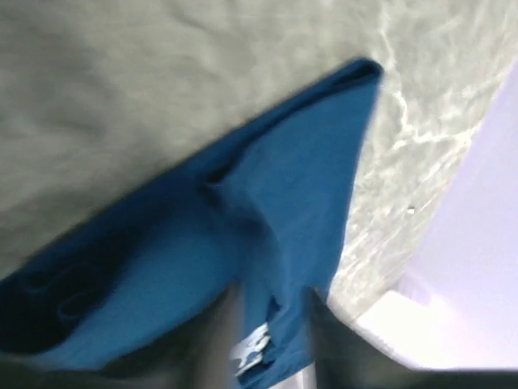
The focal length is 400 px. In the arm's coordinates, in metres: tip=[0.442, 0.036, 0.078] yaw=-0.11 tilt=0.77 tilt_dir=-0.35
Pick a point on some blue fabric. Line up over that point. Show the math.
Blue fabric: pixel (251, 211)
Where the gripper would land: (181, 198)
Error right in the picture ≈ 0.032 m
Error up in the picture ≈ -0.038 m
Picture right, in the arm's axes = (cos(yaw), sin(yaw)) = (cos(-0.11), sin(-0.11)) = (0.994, -0.110)
Picture up, in the arm's axes = (-sin(yaw), cos(yaw)) = (0.110, 0.994)
Move = error right × picture right + error up × picture up = 0.032 × (0.994, -0.110) + (-0.038) × (0.110, 0.994) = (0.028, -0.041) m
New position = tip + move = (0.442, 0.036) + (0.028, -0.041) = (0.470, -0.005) m
Length of the move = √(0.028² + (-0.041)²) = 0.050 m
Lined up to begin with (within 0.02 m)? 0.050 ≥ 0.02, so no
